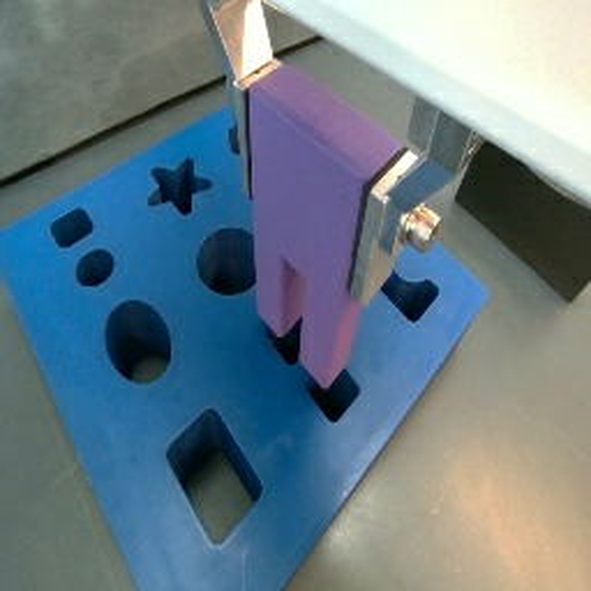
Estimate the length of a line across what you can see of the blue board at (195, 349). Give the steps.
Real span ≈ 23.9 cm
Opposite edges: (19, 224), (365, 470)
Span in pixels = sqrt((365 - 19)^2 + (470 - 224)^2) = 425 px
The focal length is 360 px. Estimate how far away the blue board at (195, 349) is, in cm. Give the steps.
Distance = focal length * real span / span in pixels = 360 * 23.9 / 425 = 20.2 cm
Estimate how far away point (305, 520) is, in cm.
16.4
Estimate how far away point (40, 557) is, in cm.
19.2
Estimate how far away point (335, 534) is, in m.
0.21
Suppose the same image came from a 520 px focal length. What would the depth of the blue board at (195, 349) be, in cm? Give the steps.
Distance = focal length * real span / span in pixels = 520 * 23.9 / 425 = 29.2 cm
